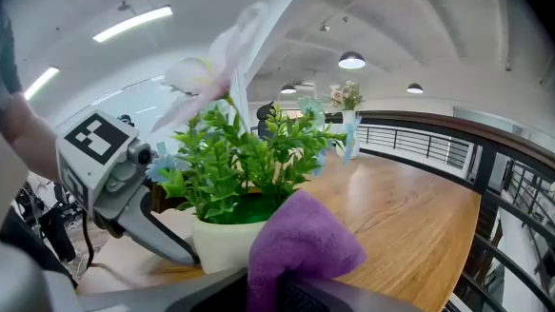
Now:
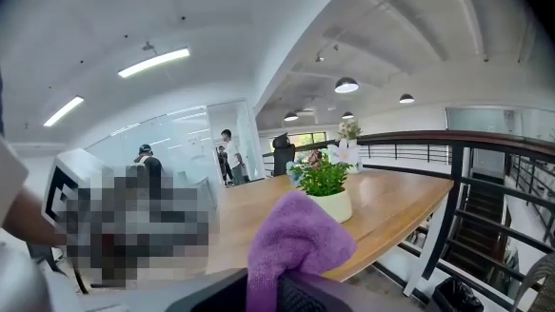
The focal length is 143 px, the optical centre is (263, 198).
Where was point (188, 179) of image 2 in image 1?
[168, 150]
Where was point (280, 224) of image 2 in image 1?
moved
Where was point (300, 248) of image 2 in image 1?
moved
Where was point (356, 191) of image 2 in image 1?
[343, 190]
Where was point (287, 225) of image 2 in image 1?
moved
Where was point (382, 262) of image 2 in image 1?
hidden
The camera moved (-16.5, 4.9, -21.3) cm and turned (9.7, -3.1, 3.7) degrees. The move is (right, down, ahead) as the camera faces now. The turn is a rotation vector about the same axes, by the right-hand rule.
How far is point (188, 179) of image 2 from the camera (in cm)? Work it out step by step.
Same point in image 1: (168, 150)
Lens distortion: too large to triangulate
Depth ≈ 313.2 cm
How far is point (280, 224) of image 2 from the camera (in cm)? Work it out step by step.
Same point in image 1: it moved, so can't triangulate
Depth ≈ 10.3 cm
